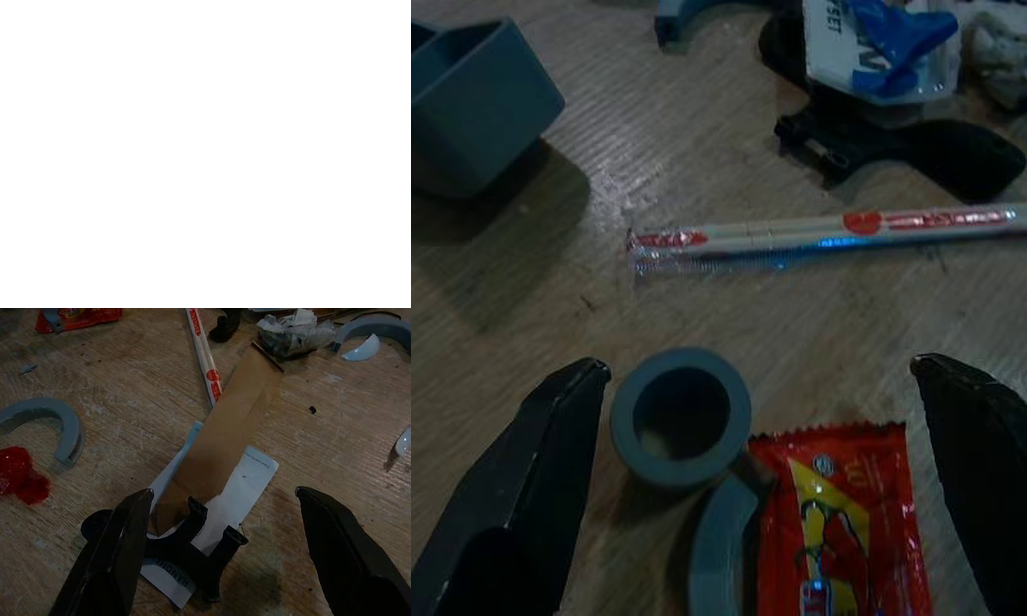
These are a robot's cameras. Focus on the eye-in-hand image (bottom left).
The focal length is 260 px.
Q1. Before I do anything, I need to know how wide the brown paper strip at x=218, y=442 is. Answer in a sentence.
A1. The brown paper strip at x=218, y=442 is approximately 1.0in in width.

